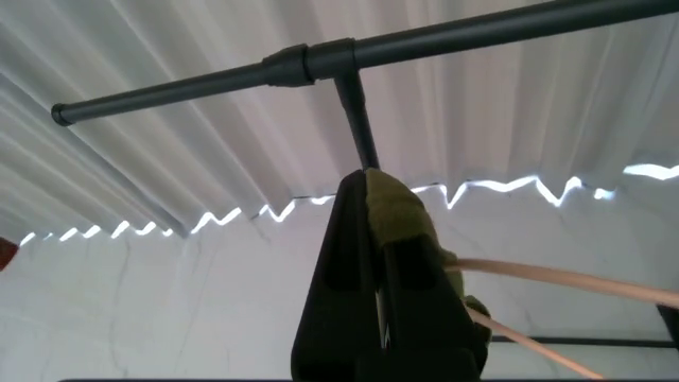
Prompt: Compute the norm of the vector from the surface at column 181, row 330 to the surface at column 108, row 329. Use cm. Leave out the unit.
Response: 37.9

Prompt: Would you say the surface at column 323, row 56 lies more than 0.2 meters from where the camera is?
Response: Yes.

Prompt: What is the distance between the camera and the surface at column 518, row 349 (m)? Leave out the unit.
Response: 1.051

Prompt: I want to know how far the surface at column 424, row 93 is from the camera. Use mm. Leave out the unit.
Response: 1094

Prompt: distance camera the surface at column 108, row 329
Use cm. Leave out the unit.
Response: 150.3

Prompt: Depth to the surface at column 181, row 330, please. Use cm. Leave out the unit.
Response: 141.4

